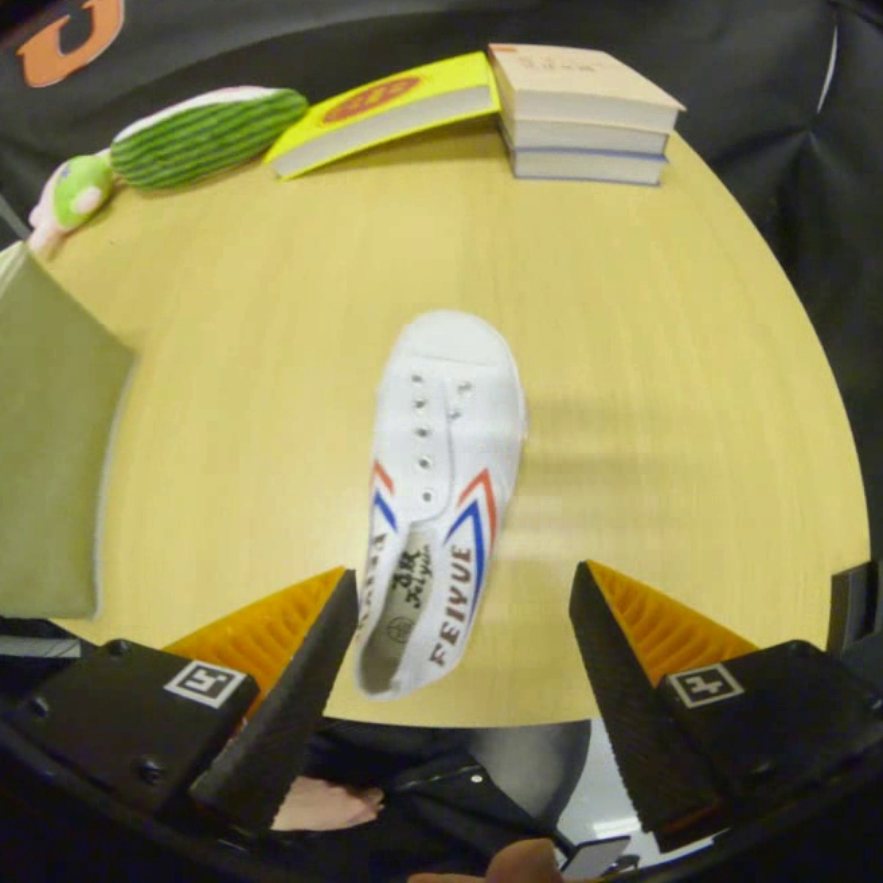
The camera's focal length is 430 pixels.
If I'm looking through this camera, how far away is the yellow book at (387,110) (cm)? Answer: 33.9 centimetres
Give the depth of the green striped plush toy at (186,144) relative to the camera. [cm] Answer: 34.5 centimetres
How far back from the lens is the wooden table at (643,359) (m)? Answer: 0.299 metres
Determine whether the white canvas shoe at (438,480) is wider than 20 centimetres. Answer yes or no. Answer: No
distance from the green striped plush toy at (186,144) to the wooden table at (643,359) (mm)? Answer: 581 millimetres
